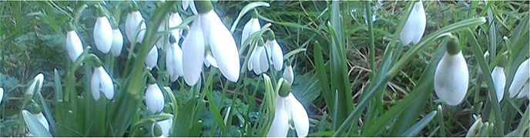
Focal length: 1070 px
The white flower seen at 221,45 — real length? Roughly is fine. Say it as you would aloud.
Three centimetres

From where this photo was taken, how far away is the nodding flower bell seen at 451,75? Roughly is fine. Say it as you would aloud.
Thirty-nine centimetres

